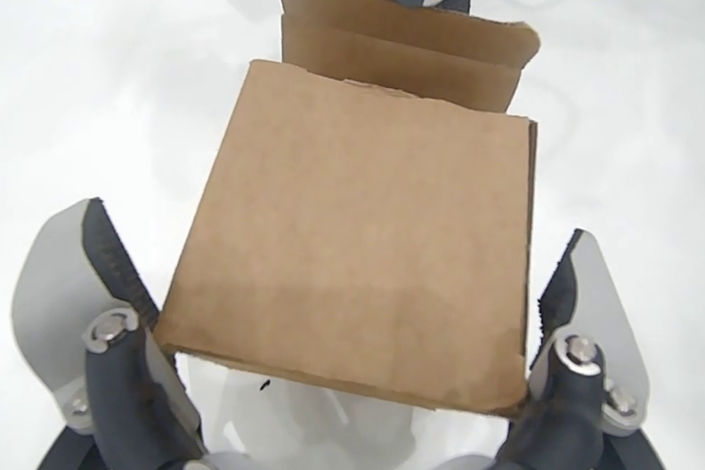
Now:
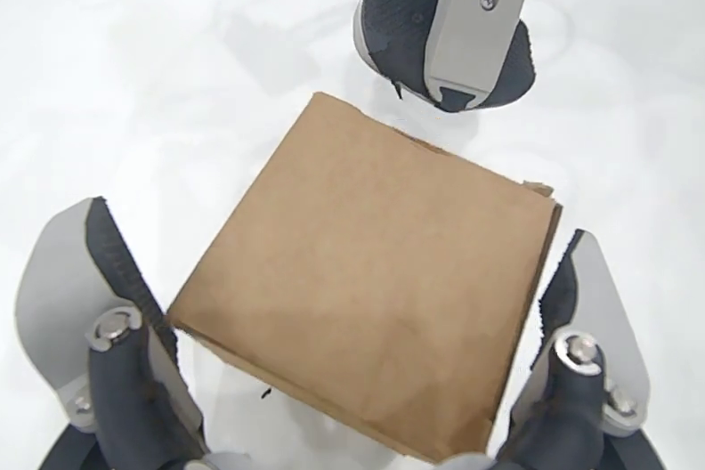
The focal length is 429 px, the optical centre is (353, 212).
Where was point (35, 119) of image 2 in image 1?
[24, 102]
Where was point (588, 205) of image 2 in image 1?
[601, 182]
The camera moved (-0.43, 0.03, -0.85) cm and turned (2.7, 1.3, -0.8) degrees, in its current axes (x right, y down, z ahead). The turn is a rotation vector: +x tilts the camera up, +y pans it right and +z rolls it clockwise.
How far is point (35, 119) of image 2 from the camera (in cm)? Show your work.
In image 1: (24, 102)
Lens distortion: too large to triangulate
Depth by eye ≈ 21.1 cm
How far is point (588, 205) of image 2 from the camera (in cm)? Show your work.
In image 1: (601, 182)
Lens distortion: small
With the camera's turn undone = (601, 182) rotated by (-2.7, -1.3, 0.8) degrees = (588, 206)
Disparity in y = 206 - 205 = 1 px, too small to triangulate
Depth by eye ≈ 22.2 cm
